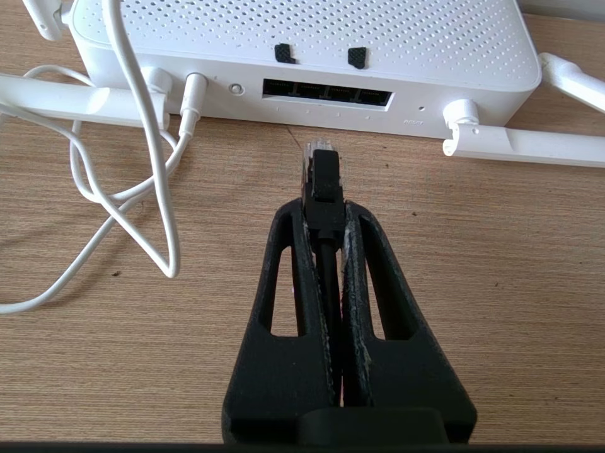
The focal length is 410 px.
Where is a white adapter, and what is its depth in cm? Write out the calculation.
Position in the image: (451, 52)
Opposite edges: (161, 69), (540, 69)
Span in pixels = 540 - 161 = 379 px
Actual span ≈ 15.8 cm
Depth = focal length × actual span / span in pixels = 410 × 15.8 / 379 = 17.1 cm
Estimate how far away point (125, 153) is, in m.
0.171
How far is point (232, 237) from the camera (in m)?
0.159
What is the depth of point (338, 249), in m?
0.110
